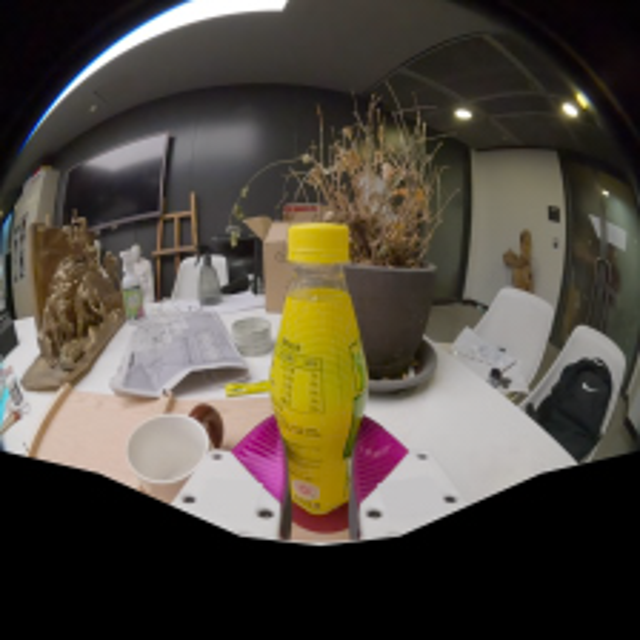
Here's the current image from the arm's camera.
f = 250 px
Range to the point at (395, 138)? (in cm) 216.6 cm.
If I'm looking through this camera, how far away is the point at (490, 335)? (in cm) 110.2 cm.
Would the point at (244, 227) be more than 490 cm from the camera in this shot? Nope.
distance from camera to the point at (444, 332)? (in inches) 101.1 in.
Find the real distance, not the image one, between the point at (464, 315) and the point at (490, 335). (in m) 2.354 m.
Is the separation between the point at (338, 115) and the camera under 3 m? Yep.
